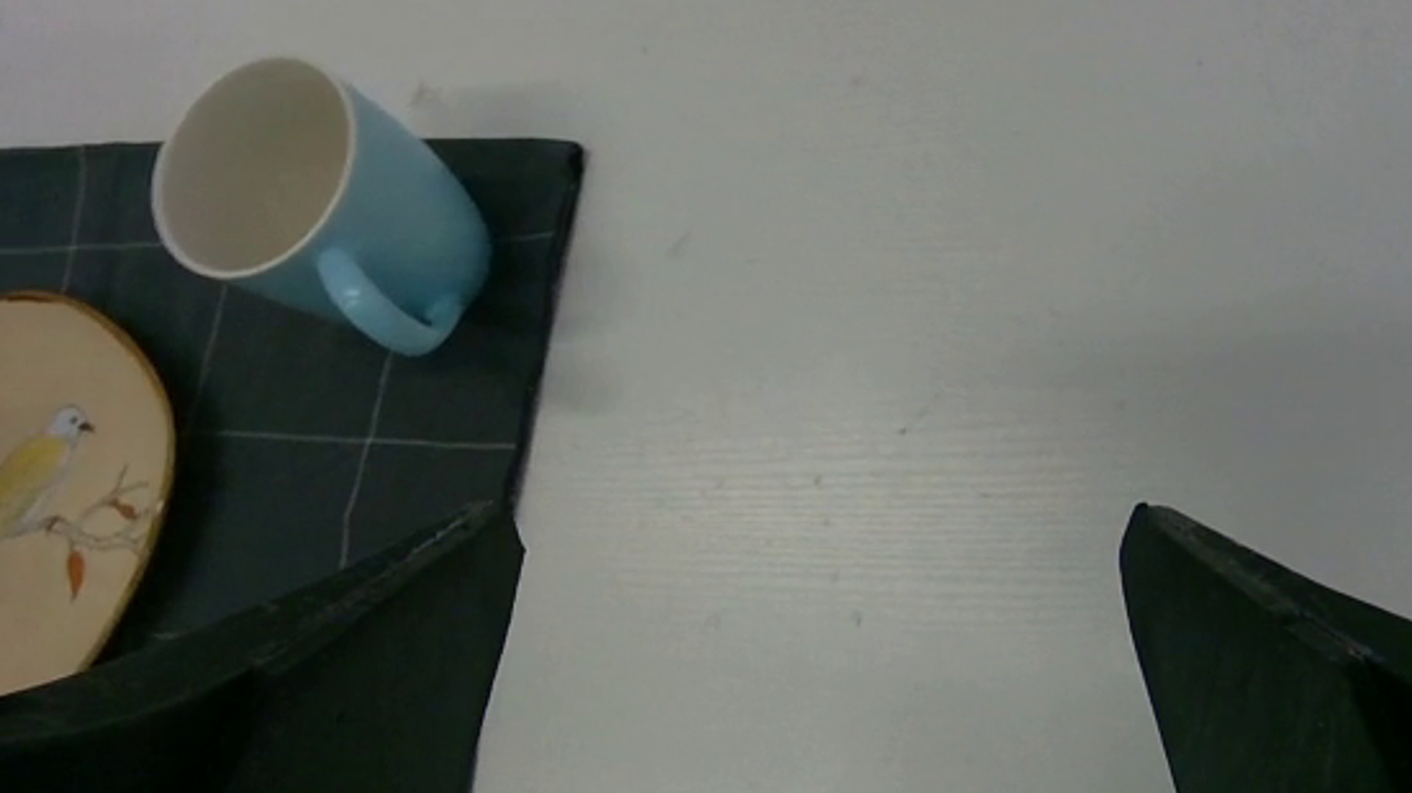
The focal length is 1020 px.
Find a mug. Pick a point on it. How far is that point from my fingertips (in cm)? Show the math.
Where the fingertips would meet: at (812, 525), depth ≈ 14.9 cm
Mug: at (299, 196), depth ≈ 37.9 cm
Ahead = object depth - fingertip depth = 37.9 - 14.9 = 23.0 cm
Right of the fingertips ≈ -19.4 cm
Down from the fingertips ≈ -9.1 cm
Straight-line distance = √(ahead² + right² + down²) = √(23.0² + (-19.4)² + (-9.1)²) = 31.4 cm
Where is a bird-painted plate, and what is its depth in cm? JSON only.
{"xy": [88, 440], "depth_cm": 44.6}
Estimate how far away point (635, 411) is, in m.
0.388
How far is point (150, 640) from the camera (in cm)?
41.7
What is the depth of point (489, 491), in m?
0.393
